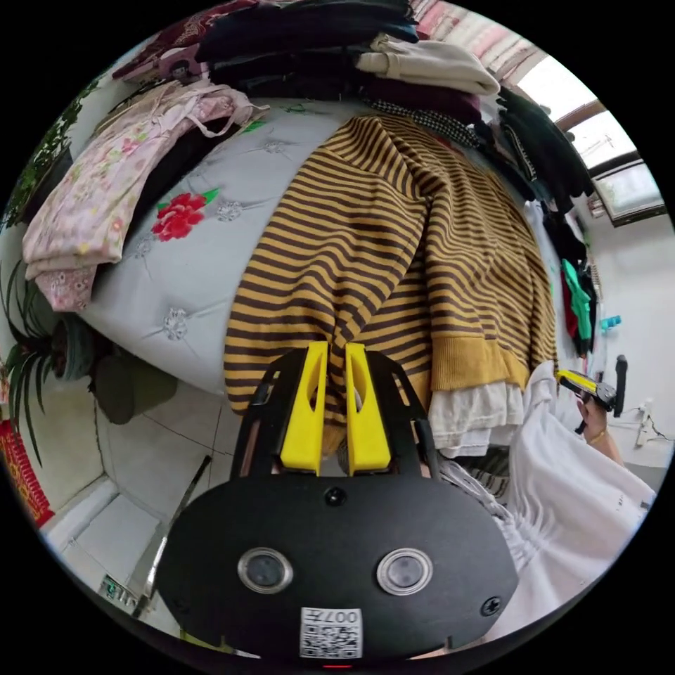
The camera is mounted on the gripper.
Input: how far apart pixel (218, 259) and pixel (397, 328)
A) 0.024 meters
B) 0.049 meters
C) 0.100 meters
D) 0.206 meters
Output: D)
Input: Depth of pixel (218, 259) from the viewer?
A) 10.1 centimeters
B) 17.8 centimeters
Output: B)
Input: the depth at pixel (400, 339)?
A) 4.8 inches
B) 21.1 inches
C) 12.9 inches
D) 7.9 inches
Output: D)
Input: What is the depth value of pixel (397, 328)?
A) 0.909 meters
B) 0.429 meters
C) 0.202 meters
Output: C)
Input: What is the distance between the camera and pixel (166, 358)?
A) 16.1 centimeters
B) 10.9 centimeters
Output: A)
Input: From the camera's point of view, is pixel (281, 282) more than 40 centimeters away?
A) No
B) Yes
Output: A)
